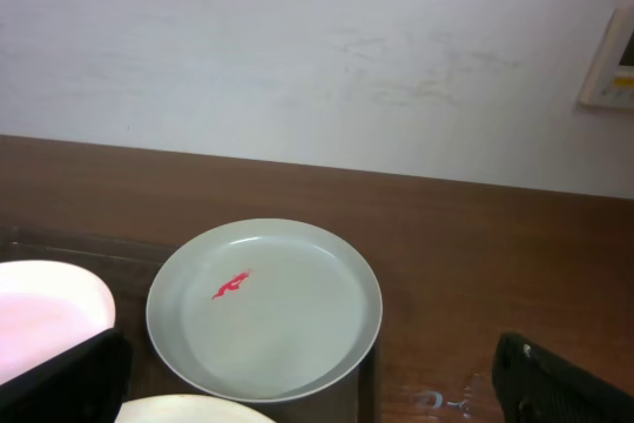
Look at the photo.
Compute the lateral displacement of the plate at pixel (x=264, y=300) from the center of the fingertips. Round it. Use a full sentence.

The lateral shift required before the jaws line up with the plate at pixel (x=264, y=300) is 4 centimeters left.

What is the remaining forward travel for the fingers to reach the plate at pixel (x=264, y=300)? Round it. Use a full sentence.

Looking down the gripper's axis, the fingertips are behind the plate at pixel (x=264, y=300) by 20 centimeters.

